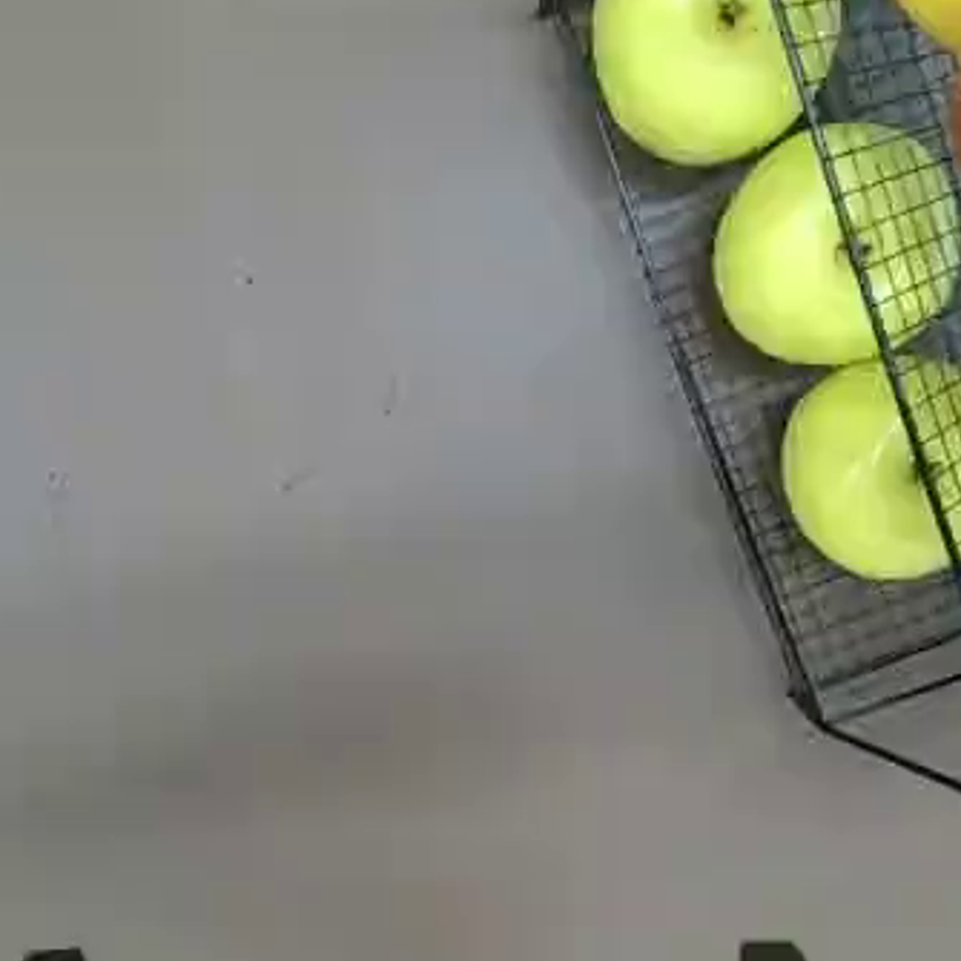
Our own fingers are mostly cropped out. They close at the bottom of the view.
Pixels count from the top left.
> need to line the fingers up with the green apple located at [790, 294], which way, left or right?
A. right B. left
A
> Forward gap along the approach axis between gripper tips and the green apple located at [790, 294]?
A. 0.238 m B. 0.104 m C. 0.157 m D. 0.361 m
D
